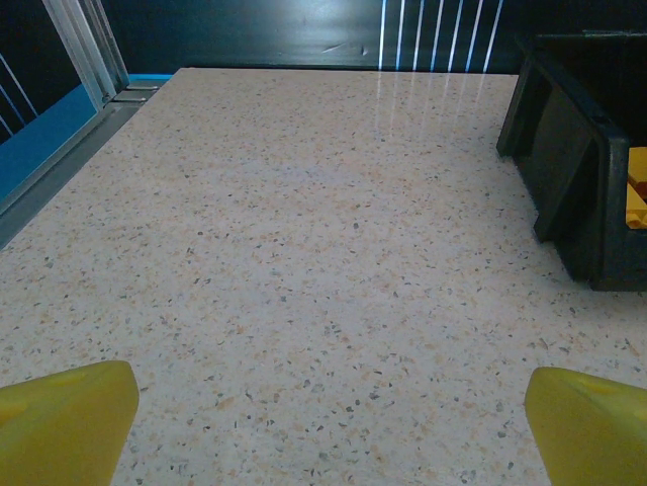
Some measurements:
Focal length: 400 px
(1) Relative to my gripper, is the black bin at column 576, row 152 on the left or the right?
Solution: The side of the gripper that the black bin is on is the right.
(2) In its own camera frame, must the tool tip rise or drop to point straight at the black bin?
Solution: In my own camera frame, to point at the black bin I have to go up.
(3) Estimate how much forward motion is left before the fingertips draw even with the black bin.
Solution: Measured along the approach axis, the fingertips are short of the black bin by 5.0 inches.
